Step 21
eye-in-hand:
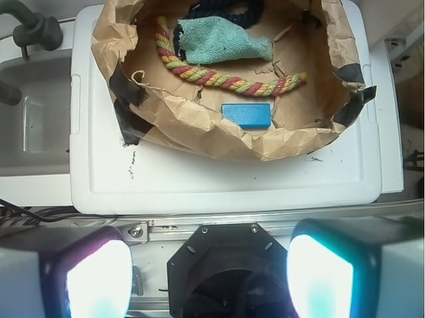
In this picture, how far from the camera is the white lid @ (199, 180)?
29.0 cm.
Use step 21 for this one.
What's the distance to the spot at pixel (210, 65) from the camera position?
29.8 cm.
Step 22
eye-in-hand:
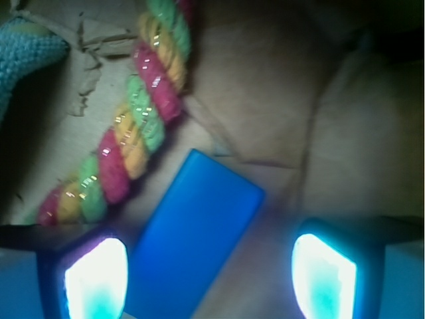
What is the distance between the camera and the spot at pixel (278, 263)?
8.6 cm.
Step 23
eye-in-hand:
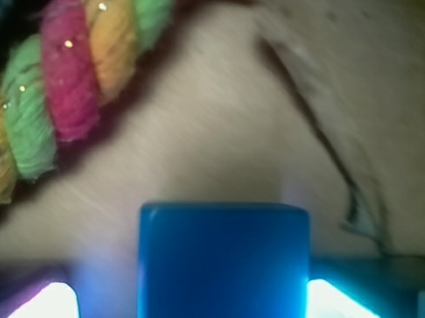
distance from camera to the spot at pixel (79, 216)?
8.1 cm.
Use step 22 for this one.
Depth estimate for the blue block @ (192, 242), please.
7.6 cm.
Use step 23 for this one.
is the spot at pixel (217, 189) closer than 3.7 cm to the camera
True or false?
False.
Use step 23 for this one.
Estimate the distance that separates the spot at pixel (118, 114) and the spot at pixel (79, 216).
3.3 cm.
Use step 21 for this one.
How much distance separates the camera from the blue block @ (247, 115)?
28.0 cm.
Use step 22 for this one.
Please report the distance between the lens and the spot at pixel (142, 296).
7.6 cm.
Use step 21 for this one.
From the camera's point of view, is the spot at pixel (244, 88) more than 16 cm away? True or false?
True.
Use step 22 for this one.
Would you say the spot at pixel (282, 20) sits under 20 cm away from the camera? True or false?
True.
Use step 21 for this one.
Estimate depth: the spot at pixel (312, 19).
27.6 cm.
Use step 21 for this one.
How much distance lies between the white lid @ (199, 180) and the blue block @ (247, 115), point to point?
10.4 cm.
